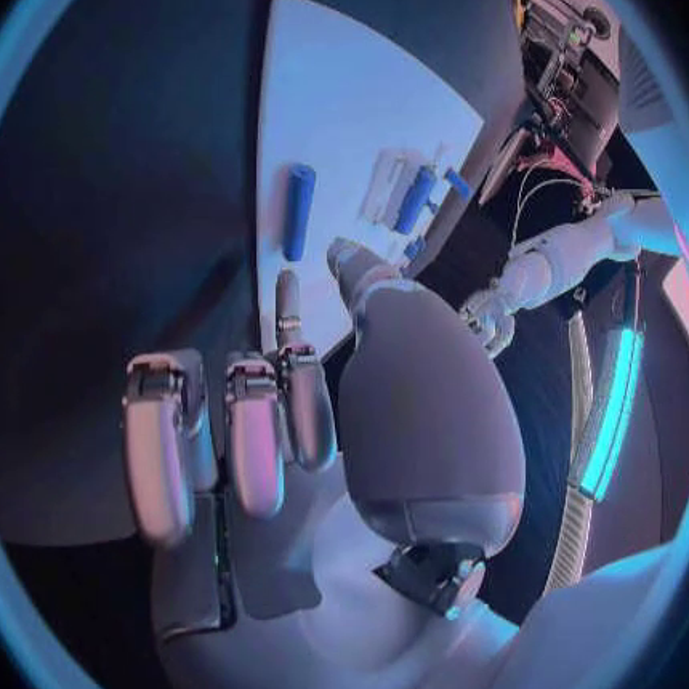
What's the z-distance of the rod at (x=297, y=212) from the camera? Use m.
about 0.108 m
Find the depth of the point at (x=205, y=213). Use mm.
about 85 mm
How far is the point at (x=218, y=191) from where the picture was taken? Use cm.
about 8.3 cm
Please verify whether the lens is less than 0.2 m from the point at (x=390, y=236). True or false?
false
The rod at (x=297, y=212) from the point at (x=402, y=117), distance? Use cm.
about 11.3 cm
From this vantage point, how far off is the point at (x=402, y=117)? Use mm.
about 129 mm
